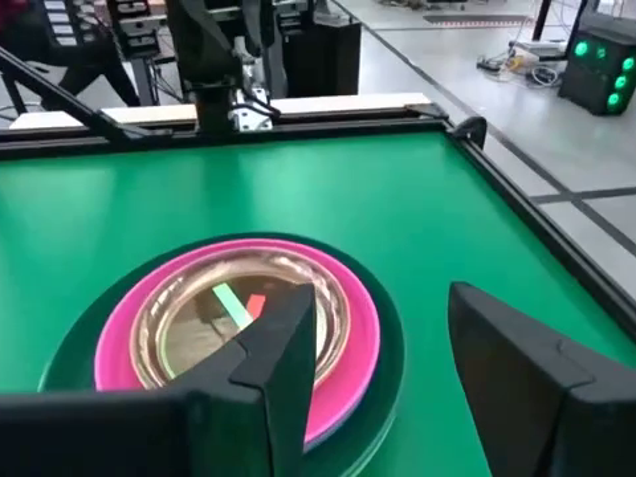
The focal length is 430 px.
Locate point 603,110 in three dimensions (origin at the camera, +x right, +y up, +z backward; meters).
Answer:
(2.155, 0.966, -3.123)

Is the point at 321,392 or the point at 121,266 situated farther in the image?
the point at 121,266

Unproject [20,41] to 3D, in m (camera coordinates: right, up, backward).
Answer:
(-1.278, 0.847, -1.902)

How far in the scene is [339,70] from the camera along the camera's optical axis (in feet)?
8.702

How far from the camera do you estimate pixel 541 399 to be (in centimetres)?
6.3

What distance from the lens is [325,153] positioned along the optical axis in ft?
2.135

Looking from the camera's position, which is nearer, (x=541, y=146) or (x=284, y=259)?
(x=284, y=259)

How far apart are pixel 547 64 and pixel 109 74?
11.363 ft

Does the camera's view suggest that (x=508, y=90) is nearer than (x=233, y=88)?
No

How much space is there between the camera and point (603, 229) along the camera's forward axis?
77.74 inches

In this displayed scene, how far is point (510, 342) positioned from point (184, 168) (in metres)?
0.592

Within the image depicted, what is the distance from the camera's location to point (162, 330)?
31.9 cm

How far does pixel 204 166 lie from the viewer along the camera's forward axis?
0.617 m

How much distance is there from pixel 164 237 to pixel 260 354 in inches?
17.49

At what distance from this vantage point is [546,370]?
6.2 cm

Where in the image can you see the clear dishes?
[191, 325]

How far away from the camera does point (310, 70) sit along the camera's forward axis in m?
2.529

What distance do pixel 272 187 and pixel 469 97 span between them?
3285 millimetres
